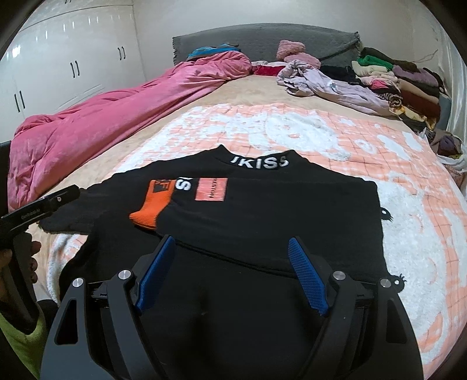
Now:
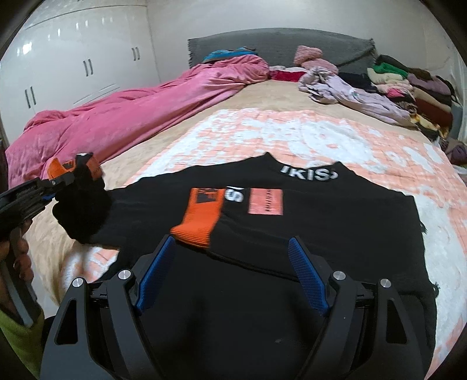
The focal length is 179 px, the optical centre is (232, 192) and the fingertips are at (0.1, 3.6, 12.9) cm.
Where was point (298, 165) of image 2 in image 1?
[251, 156]
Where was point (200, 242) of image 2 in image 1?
[150, 224]
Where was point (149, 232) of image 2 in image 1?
[113, 219]
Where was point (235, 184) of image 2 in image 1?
[187, 174]
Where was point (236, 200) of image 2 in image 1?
[184, 189]
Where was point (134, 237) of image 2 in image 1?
[101, 224]
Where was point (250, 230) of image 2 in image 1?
[190, 214]
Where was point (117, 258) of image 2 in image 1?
[86, 241]
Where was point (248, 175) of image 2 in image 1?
[200, 166]
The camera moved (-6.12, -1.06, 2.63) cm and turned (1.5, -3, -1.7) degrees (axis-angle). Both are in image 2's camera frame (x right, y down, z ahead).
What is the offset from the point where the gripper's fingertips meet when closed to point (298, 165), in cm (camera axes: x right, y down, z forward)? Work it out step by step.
In image 1: (251, 156)
Lens distortion: too large to triangulate
Depth by eye ~ 30.3 cm
Right of the camera ~ 11.9 cm
Down from the camera ~ -4.7 cm
Offset = (right, down, depth) - fingertips = (11.9, -4.7, 30.3) - (0.1, 3.6, 12.9) = (11.8, -8.3, 17.4) cm
Between the fingers? no
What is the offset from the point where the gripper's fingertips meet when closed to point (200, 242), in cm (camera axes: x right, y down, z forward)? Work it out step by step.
In image 1: (150, 224)
Lens distortion: too large to triangulate
Depth by eye ~ 19.0 cm
Right of the camera ~ -3.4 cm
Down from the camera ~ 5.5 cm
Offset = (right, down, depth) - fingertips = (-3.4, 5.5, 19.0) - (0.1, 3.6, 12.9) = (-3.5, 1.9, 6.1) cm
Between the fingers? no
